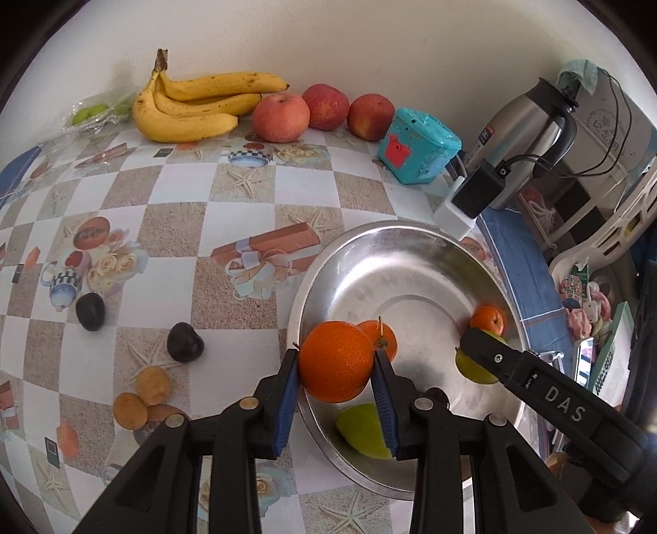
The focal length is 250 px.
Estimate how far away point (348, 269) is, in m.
0.204
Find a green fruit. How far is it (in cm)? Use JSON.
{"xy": [359, 425], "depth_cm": 13.8}
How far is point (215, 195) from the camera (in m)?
0.214
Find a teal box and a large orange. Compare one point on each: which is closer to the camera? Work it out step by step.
Teal box: pixel (418, 145), depth ≈ 25.3 cm
Large orange: pixel (336, 355), depth ≈ 10.5 cm
Depths: 10.5 < 25.3
Closer: large orange
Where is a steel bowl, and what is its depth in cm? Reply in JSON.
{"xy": [407, 273], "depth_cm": 23.5}
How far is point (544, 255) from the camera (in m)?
0.408
